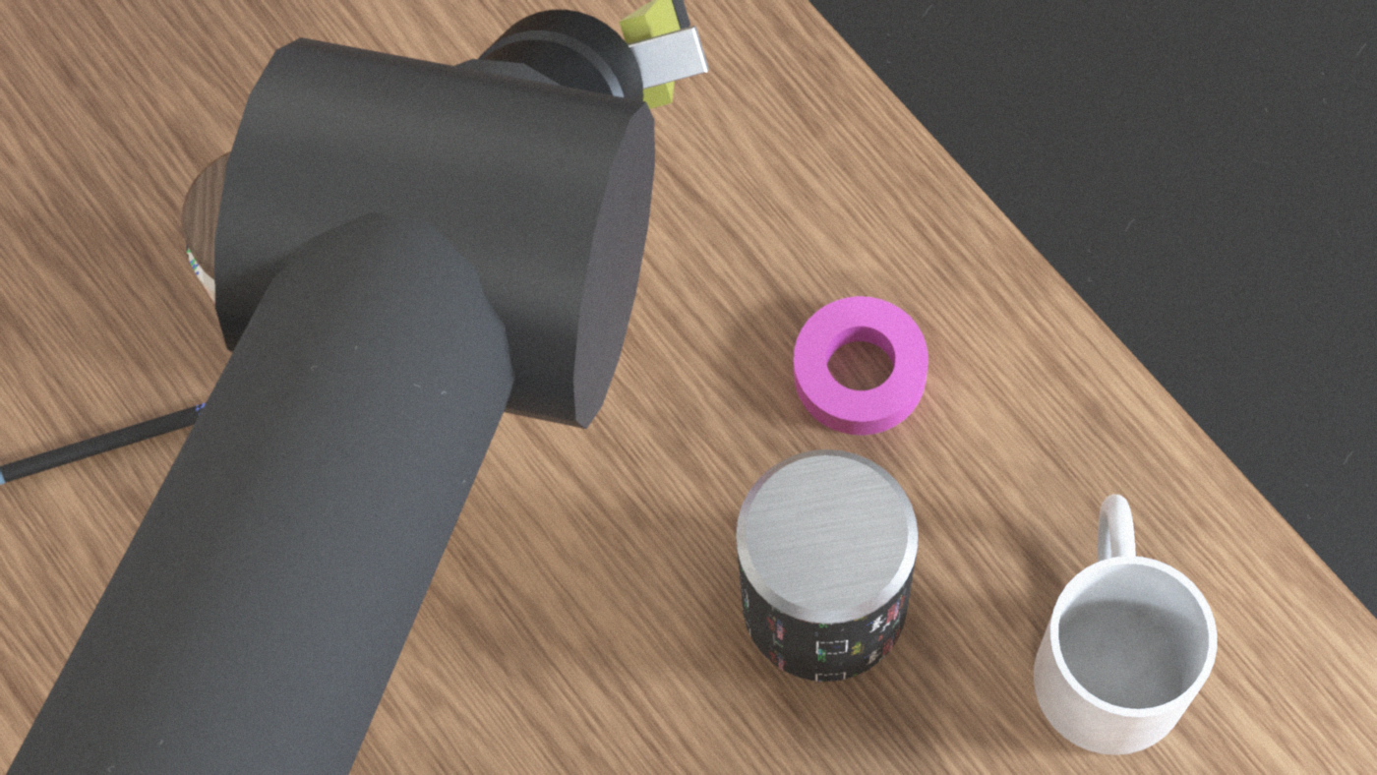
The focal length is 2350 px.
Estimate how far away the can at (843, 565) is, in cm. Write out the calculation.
Actual size: about 7.1 cm
Opposite edges: (739, 565), (914, 565)
Apparent size = 914 - 739 = 175 px
Depth = focal length * actual size / apparent size = 2350 * 7.1 / 175 = 95.3 cm
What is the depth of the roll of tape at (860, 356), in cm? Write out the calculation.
Actual size: about 6.5 cm
Opposite edges: (855, 434), (865, 297)
Apparent size = sqrt((865 - 855)^2 + (434 - 297)^2) = 137 px
Depth = focal length * actual size / apparent size = 2350 * 6.5 / 137 = 111.5 cm
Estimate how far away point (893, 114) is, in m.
1.142
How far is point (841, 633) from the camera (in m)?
0.963
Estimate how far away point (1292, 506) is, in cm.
180.3
